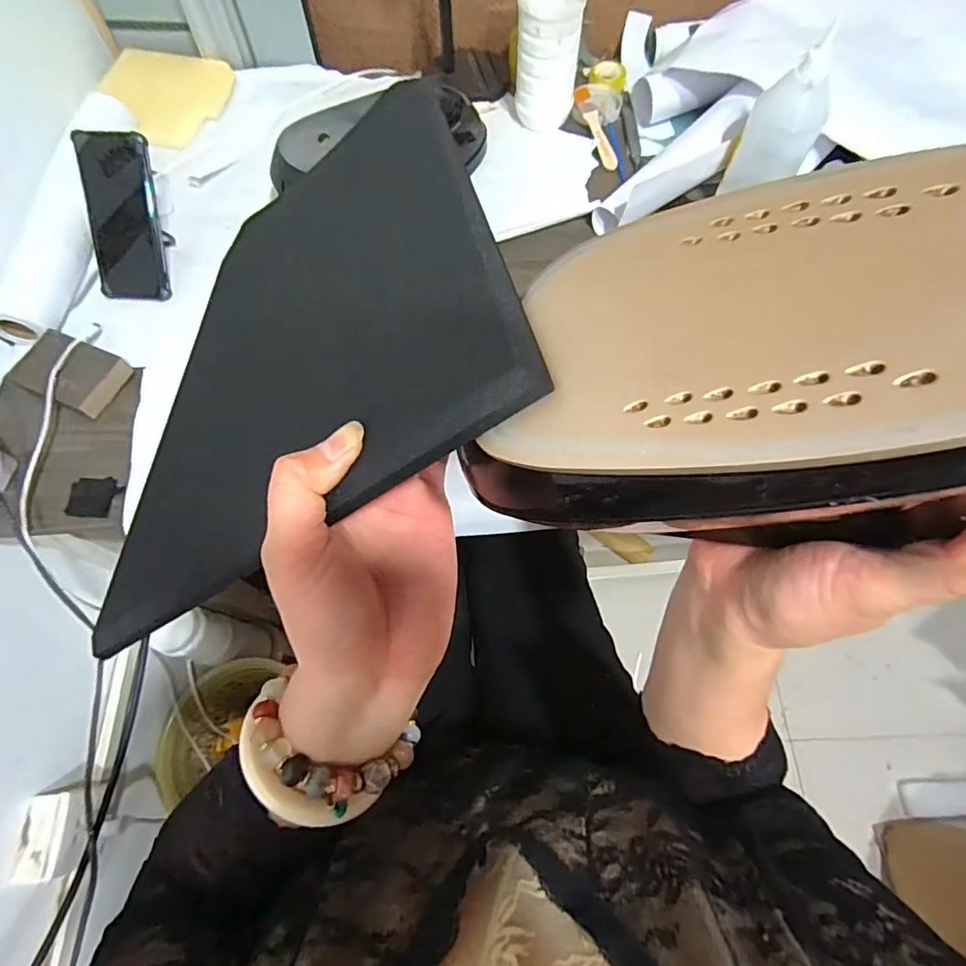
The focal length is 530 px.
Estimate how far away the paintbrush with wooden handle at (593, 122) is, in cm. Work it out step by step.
Endpoints: (599, 86), (609, 171)
Real size ≈ 11.7 cm
Size in pixels = sqrt((609 - 599)^2 + (171 - 86)^2) = 86 px
Distance from the camera = focal length * real size / size in pixels = 530 * 11.7 / 86 = 72.1 cm
